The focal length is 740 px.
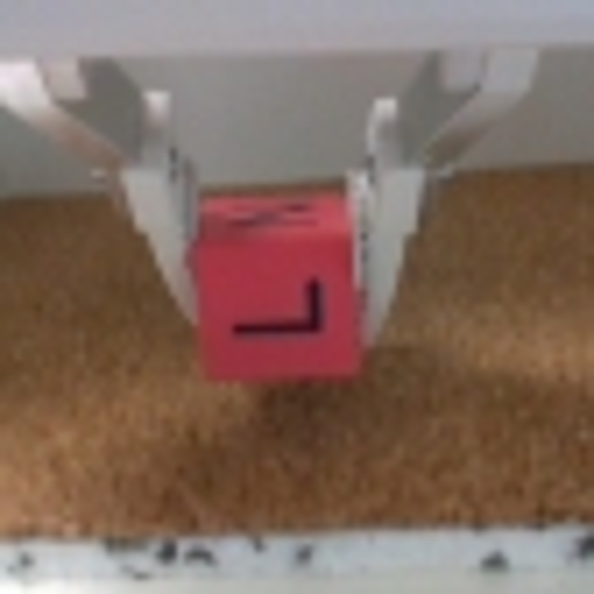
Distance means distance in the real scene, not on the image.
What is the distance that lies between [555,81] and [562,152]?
0.04 metres

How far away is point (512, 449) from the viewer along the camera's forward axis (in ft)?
0.54

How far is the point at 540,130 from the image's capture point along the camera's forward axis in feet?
1.35

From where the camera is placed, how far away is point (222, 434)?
18.0 cm

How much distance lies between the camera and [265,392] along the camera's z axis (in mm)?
197

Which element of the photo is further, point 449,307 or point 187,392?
point 449,307

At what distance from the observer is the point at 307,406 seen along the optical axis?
0.618 ft

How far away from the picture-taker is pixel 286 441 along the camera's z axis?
6.87 inches

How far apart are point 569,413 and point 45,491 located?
0.394 ft

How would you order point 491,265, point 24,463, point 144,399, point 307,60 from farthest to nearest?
point 307,60 > point 491,265 > point 144,399 > point 24,463

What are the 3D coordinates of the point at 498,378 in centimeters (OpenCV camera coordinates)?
(5.1, 2.1, 19.4)

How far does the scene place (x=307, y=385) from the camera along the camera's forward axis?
0.20 m

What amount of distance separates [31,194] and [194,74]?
12.2cm

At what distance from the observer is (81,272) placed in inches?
12.10

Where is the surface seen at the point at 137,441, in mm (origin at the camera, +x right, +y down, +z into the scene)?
(-40, 35, 180)

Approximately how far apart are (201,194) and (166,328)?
18.9 cm

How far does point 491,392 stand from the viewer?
0.615 ft

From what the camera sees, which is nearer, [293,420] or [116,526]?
[116,526]

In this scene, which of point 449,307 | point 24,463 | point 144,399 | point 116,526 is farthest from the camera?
point 449,307

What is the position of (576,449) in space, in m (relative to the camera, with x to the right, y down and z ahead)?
(0.059, 0.033, 0.162)

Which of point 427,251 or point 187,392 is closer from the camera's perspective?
point 187,392

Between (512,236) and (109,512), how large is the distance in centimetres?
20.4

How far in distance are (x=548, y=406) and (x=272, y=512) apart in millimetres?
73
